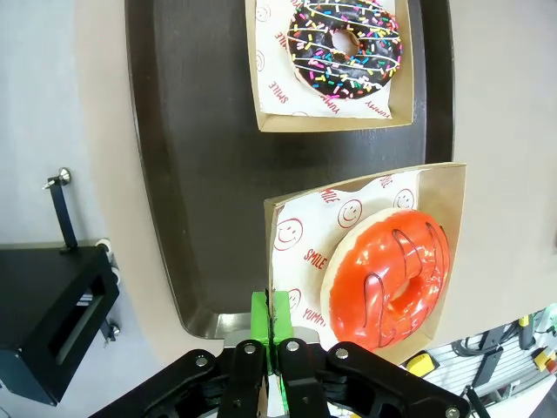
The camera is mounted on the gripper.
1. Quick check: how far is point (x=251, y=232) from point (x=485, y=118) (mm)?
Around 282 mm, point to point.
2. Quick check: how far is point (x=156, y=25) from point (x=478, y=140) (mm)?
Around 344 mm, point to point.
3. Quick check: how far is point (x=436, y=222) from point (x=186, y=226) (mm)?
Around 229 mm, point to point.
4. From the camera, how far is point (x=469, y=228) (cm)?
Somewhere near 32.9 cm.
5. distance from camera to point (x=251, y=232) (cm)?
It's about 31.2 cm away.
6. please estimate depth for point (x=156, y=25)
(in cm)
Depth: 23.1 cm.
